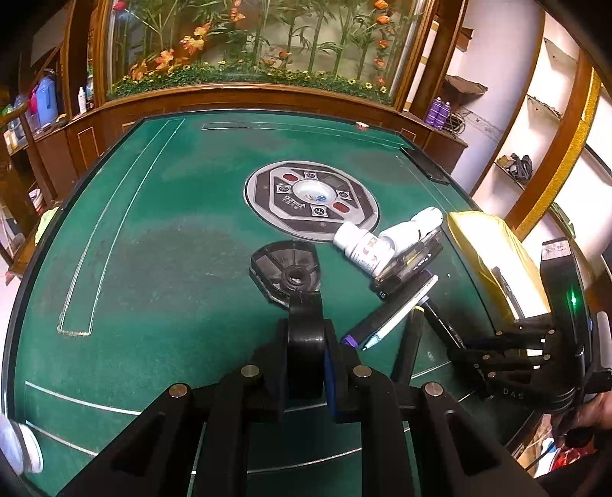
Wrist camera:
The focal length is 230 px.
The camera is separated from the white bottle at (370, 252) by 22 centimeters.
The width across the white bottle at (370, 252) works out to 3 centimeters.
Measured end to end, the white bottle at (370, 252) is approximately 6 centimeters.
